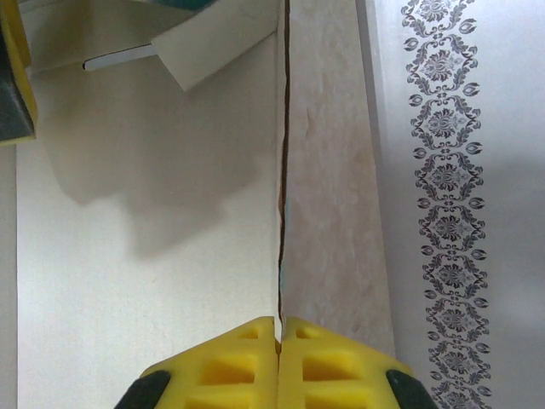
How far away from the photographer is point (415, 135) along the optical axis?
0.39m

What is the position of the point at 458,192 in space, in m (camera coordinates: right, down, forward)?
(0.207, -0.017, 0.371)

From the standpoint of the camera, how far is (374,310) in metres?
0.40

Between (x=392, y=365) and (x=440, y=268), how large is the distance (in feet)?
1.27

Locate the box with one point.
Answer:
(145, 256)

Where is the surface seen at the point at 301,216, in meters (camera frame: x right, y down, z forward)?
(0.026, 0.008, 0.299)

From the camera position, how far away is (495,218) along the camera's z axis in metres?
0.35

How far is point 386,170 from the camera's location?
1.359 feet

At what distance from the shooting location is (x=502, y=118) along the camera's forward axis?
0.33 m

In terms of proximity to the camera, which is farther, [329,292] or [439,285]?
[439,285]

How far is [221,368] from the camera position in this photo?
0.238ft

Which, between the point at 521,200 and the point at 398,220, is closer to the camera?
the point at 521,200

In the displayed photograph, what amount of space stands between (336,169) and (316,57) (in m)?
0.11

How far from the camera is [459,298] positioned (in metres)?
0.40

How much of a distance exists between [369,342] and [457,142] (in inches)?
9.72

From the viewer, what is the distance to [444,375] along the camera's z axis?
435 mm

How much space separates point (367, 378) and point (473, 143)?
1.184ft

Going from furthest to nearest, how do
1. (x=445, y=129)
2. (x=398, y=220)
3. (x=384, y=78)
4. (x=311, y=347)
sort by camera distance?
1. (x=398, y=220)
2. (x=384, y=78)
3. (x=445, y=129)
4. (x=311, y=347)
